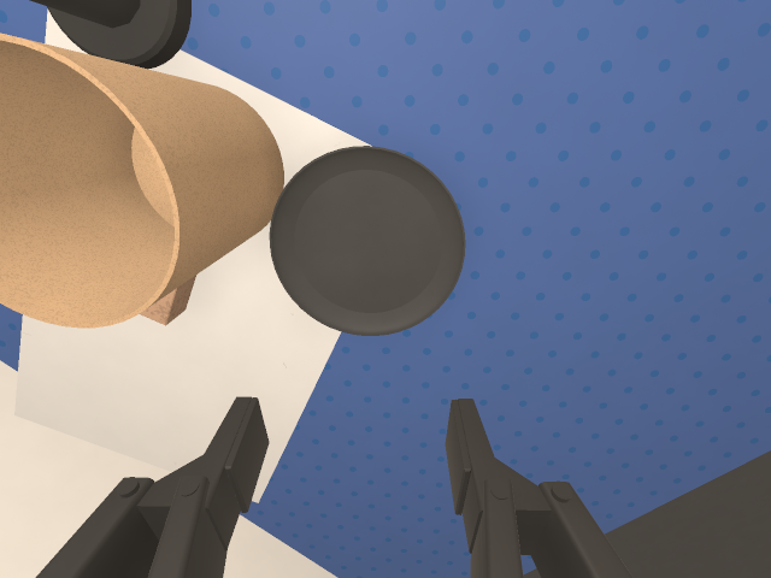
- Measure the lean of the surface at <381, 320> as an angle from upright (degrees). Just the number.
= 65
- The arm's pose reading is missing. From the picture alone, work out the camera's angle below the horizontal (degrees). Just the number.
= 67
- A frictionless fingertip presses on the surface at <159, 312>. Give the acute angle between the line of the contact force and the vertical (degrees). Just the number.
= 0
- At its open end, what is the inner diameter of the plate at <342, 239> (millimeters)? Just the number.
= 153
